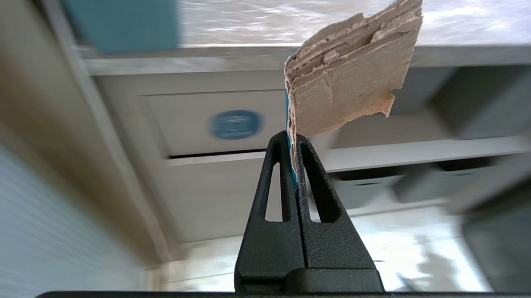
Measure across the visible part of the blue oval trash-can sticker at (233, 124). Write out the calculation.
Actual span ~ 9.5 cm
Endpoints: (210, 124), (260, 124)
Apparent span = 260 - 210 = 50 px
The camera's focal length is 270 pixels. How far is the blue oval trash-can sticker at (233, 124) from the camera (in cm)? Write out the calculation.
Distance from the camera = focal length * actual span / apparent span = 270 * 9.5 / 50 = 51.3 cm
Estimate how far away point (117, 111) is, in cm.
42.0
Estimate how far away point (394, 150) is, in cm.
80.4
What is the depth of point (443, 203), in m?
1.223
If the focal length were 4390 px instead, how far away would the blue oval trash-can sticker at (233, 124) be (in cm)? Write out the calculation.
Distance from the camera = focal length * actual span / apparent span = 4390 * 9.5 / 50 = 834.1 cm
